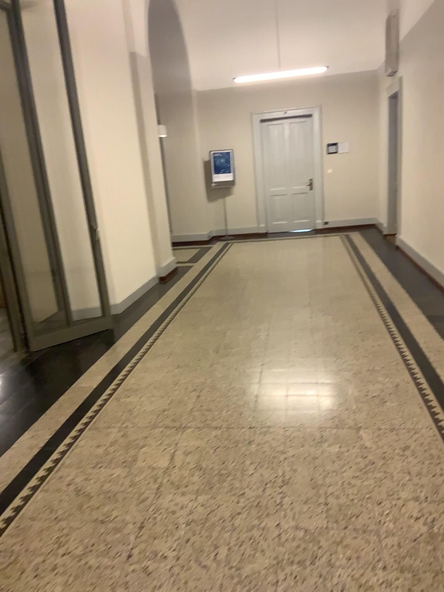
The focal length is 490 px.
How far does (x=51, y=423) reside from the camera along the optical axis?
316 centimetres

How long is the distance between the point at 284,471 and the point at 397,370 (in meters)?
1.42

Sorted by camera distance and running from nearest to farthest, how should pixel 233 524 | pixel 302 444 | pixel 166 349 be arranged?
pixel 233 524, pixel 302 444, pixel 166 349

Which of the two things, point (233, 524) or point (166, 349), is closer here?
point (233, 524)

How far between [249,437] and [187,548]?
864mm

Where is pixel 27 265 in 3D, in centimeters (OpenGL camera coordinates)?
(-176, 21, -448)

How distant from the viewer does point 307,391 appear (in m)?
3.31

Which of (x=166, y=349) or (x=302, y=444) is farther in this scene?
(x=166, y=349)

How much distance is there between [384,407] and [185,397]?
129cm

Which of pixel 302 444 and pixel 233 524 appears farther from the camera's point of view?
pixel 302 444

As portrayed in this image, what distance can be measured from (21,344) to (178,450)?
240cm

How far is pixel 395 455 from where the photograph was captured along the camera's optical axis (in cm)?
251

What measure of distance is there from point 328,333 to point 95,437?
226 cm

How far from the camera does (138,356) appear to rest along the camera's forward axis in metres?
4.18

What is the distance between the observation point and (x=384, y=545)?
1.94 metres

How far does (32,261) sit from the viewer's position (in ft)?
14.8

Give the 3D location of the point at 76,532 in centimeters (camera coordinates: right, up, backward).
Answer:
(-64, -107, -218)

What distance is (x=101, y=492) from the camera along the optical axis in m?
2.44

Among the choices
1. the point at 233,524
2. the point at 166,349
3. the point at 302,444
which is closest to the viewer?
the point at 233,524

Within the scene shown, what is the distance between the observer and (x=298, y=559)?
1.91 metres

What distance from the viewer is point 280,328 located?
457 cm

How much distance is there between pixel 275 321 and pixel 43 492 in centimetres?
278

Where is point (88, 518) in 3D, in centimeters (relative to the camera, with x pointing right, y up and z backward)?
(-61, -105, -226)
